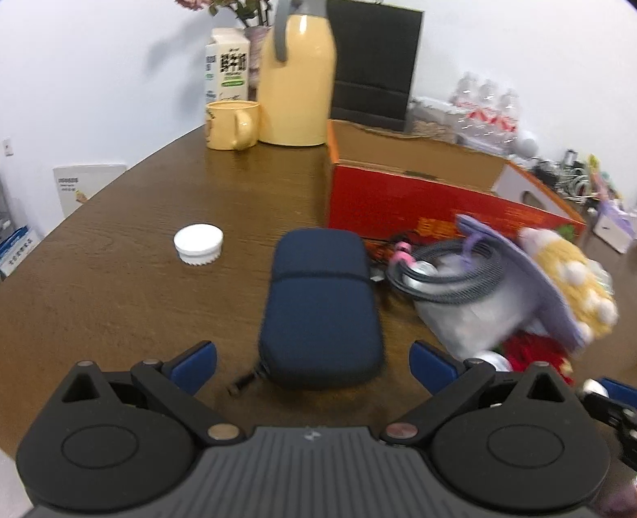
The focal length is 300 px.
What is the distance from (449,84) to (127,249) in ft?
2.515

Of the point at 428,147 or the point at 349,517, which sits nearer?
the point at 349,517

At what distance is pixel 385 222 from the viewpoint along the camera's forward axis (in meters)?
0.282

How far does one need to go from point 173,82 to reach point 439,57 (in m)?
0.698

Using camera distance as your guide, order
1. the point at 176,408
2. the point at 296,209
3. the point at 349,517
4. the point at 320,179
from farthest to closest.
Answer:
the point at 320,179
the point at 296,209
the point at 176,408
the point at 349,517

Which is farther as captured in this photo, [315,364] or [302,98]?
[302,98]

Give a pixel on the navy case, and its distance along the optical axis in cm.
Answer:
(322,306), 18.0 cm

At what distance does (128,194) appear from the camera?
0.330 meters

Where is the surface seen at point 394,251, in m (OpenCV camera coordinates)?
(0.062, -0.006, 0.243)

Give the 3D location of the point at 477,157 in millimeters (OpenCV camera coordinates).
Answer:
(269, -173, 445)

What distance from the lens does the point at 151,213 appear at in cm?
29.6

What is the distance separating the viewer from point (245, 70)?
0.524 m

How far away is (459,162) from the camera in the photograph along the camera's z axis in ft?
1.488

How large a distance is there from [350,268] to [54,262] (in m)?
0.281

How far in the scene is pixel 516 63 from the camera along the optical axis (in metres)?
0.546

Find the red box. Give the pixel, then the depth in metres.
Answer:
[401, 200], 0.265 metres

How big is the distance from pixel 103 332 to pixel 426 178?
480 millimetres

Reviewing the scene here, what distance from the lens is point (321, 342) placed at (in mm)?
160

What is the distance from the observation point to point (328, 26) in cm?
42.5
